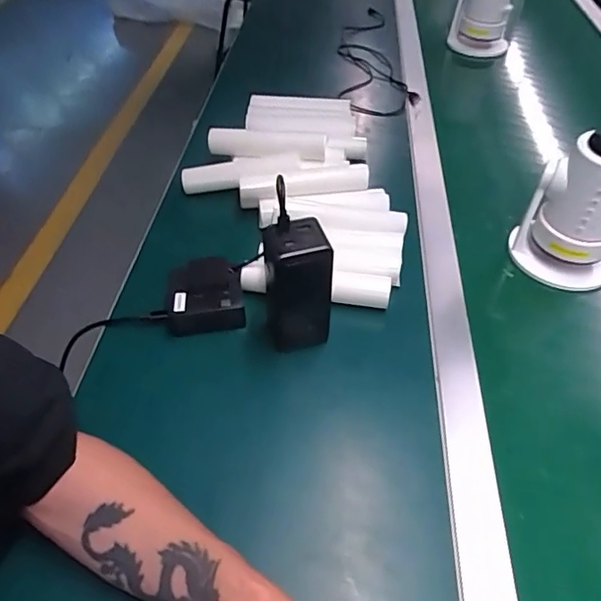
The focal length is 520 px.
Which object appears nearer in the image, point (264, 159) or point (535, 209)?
point (535, 209)

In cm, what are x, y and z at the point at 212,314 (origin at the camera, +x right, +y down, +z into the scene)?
(-9.1, 1.4, 53.6)

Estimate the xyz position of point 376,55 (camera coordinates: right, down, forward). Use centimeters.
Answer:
(15.4, -49.4, 104.2)

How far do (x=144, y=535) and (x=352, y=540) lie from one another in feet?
0.53

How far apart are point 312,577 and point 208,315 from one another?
26.6cm

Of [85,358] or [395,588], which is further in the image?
[85,358]

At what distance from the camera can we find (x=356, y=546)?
40.5cm

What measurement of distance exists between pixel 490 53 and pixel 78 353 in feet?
3.44

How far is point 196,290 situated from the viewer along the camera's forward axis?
537 mm

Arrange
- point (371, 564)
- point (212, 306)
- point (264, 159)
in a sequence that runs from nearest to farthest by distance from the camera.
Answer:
point (371, 564) → point (212, 306) → point (264, 159)

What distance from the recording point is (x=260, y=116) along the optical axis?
2.625 feet

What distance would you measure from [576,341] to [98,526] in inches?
20.94

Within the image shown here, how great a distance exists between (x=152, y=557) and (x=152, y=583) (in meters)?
0.02

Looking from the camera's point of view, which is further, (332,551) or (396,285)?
(396,285)

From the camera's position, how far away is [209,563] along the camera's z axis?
0.34m

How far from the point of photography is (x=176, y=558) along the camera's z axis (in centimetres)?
34.9

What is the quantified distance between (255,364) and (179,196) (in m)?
0.29

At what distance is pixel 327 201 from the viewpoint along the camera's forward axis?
65.3cm

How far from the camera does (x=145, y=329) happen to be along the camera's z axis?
1.808 ft

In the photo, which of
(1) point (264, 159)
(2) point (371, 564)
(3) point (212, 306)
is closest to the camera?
(2) point (371, 564)

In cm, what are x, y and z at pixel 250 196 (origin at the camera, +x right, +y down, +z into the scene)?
(-6.3, -13.1, 65.0)

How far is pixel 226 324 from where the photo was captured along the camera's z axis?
0.55m

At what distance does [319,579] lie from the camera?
0.38 m
